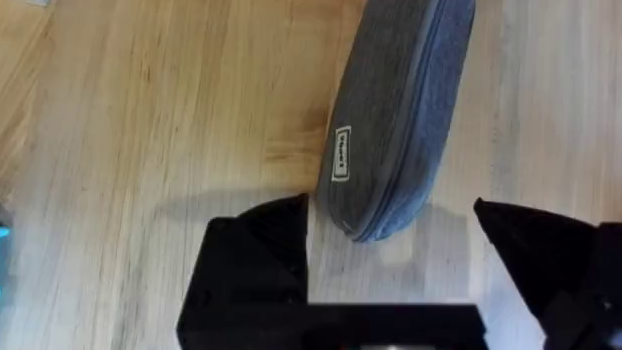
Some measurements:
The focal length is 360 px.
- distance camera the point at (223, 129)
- 29.0 cm
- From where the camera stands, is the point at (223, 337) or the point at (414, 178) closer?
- the point at (223, 337)
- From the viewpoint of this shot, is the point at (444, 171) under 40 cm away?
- yep
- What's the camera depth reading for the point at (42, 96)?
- 28.6 cm
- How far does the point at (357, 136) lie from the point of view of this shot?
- 23.1 cm
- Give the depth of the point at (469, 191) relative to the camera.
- 29.5 cm
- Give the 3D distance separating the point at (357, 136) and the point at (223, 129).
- 11.6 cm
